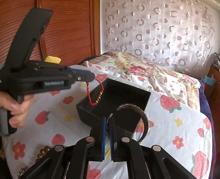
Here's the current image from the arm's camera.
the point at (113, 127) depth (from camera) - 0.094m
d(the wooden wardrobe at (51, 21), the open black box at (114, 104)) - 0.908m
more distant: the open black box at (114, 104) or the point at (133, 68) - The point at (133, 68)
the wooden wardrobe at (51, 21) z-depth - 0.619m
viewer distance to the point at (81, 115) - 0.202m
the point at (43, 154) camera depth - 0.141m
